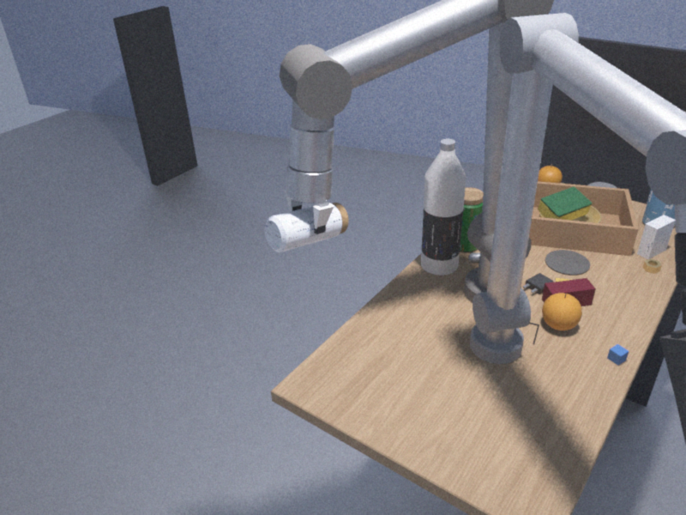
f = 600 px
Compute the depth of the coaster @ (x=567, y=263) in camera coordinates. I need it in meters.
about 1.41 m

Is the spot at pixel (x=568, y=229) nearer than 0.8 m to the camera or not?
no

In three-dimensional space, how far apart are the box @ (x=656, y=237) and the bottle @ (x=442, y=212)? I need it in meters.
about 0.51 m

Tell me the distance from the camera to the box @ (x=656, y=237). I need it in meters.
about 1.39 m

Give the 3D distance separating the spot at pixel (x=616, y=230) and the coaster @ (x=567, y=263). I need it in meters.
about 0.14 m

Estimate the camera's range to the spot at pixel (x=547, y=291). I need it in meters.
about 1.28 m

